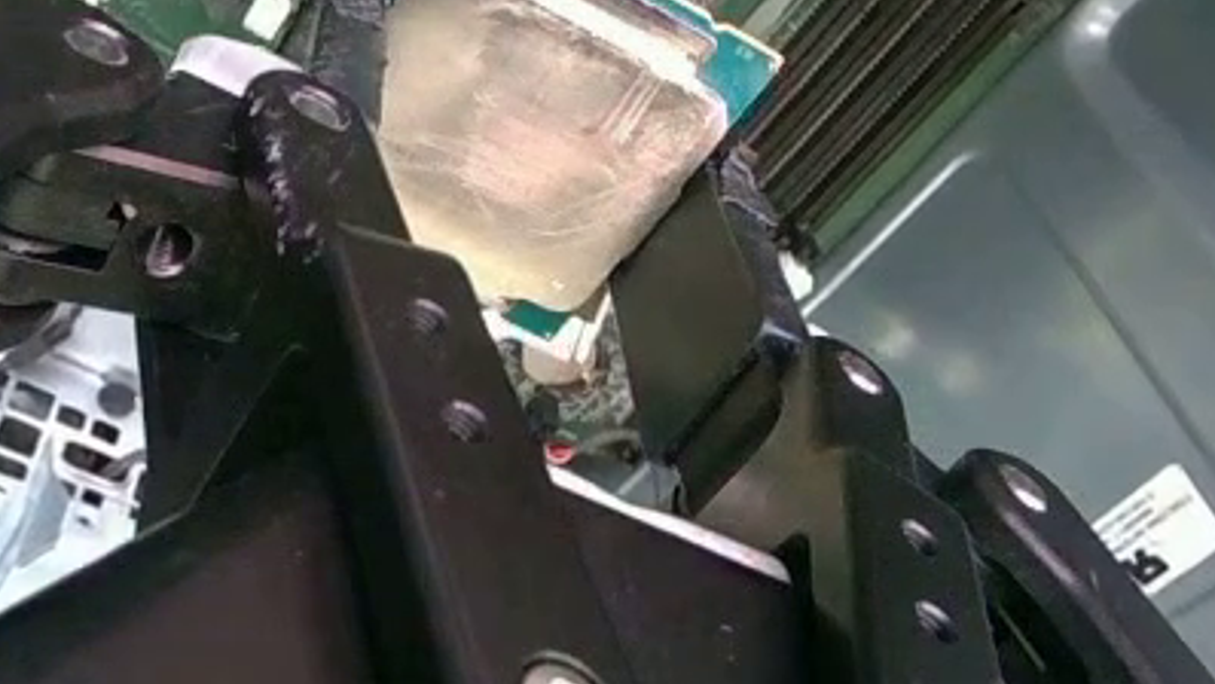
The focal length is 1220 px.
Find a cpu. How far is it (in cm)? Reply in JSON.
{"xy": [547, 148], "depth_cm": 14.6}
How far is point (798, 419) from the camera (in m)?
0.112
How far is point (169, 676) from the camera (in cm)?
6.1
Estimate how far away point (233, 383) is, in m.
0.098
